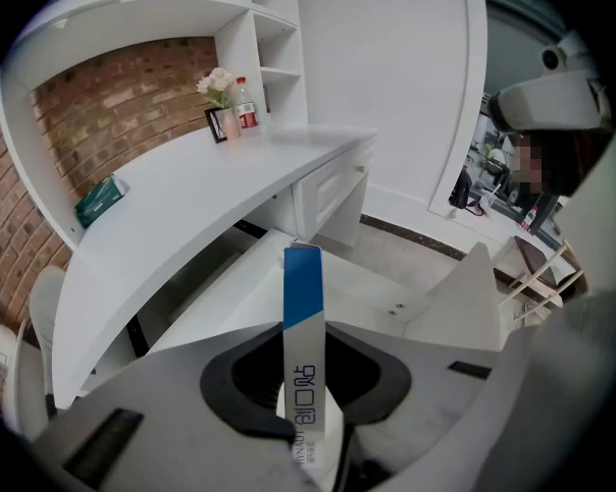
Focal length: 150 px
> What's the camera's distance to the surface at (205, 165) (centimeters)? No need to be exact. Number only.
28
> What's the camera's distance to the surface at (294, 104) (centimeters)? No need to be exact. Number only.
61
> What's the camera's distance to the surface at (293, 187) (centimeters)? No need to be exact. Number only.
22
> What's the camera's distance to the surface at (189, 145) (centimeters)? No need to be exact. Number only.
45
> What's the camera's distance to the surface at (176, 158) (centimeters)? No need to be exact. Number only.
43
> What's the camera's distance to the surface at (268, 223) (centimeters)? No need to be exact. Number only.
32
